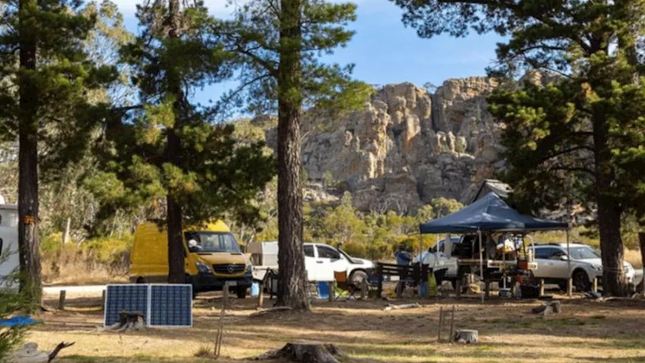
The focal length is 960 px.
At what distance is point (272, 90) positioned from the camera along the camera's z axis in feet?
64.0

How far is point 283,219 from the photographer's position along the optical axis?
62.3ft

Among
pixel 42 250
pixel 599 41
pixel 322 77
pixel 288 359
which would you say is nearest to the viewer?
pixel 288 359

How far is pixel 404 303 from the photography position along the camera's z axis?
22288 mm

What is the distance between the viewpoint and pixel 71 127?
2067 centimetres

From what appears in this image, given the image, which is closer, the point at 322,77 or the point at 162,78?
the point at 322,77

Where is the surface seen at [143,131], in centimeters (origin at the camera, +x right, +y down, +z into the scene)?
(-407, -114, 2179)

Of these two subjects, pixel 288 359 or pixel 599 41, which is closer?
pixel 288 359

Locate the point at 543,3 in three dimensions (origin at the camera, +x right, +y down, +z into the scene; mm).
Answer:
(4989, -4024, 22024)

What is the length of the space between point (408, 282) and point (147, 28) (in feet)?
31.3

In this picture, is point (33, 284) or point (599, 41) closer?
point (33, 284)

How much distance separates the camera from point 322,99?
62.6 ft

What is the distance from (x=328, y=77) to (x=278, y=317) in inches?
188

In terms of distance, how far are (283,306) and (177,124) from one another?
5690 millimetres

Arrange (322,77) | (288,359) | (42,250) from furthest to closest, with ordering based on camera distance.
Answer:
(42,250) → (322,77) → (288,359)

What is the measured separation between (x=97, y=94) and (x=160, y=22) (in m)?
16.8

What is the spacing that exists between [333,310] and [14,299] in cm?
1570

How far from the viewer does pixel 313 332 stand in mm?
16033

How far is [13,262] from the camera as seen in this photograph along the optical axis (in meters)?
17.9

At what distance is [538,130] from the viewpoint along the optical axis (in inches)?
864

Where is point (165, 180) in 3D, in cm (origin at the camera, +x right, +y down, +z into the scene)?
(-355, -3, 2160)

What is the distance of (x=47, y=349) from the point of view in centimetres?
1236

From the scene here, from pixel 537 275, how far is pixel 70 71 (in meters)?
16.1
